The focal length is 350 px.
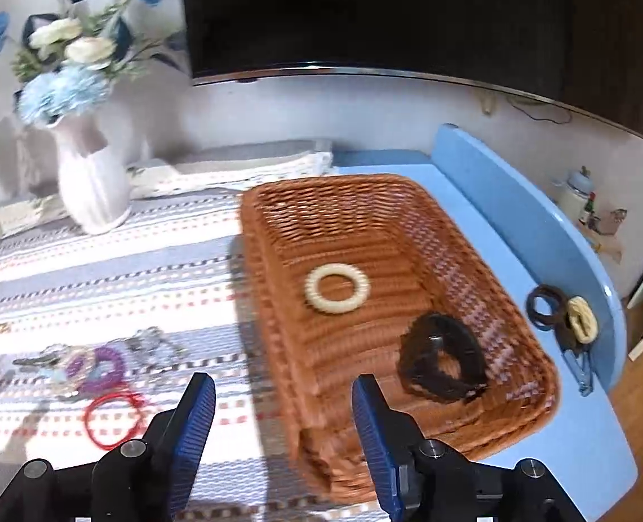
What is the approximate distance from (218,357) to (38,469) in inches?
8.91

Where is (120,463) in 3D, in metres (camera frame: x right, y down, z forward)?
(-0.046, 0.046, 0.060)

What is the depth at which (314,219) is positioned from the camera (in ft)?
1.207

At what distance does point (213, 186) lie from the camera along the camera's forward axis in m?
0.460

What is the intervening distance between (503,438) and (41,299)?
46.2cm

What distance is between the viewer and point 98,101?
28.8 cm

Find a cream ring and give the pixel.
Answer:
[336, 288]

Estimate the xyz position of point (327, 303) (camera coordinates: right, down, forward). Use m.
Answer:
(0.005, 0.034, 0.284)

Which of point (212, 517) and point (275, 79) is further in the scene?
point (275, 79)

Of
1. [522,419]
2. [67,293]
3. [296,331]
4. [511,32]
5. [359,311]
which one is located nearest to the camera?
[522,419]

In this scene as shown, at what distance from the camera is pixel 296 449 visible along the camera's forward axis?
0.523 feet

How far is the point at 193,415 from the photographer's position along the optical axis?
0.284ft

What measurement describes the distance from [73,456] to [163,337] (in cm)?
13.7

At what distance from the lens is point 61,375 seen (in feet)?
0.795

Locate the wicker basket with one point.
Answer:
(270, 220)

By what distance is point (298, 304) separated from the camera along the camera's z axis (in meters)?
0.294

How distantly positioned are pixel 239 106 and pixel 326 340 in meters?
0.378

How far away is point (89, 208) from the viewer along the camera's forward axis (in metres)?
0.357

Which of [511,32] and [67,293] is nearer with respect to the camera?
[67,293]
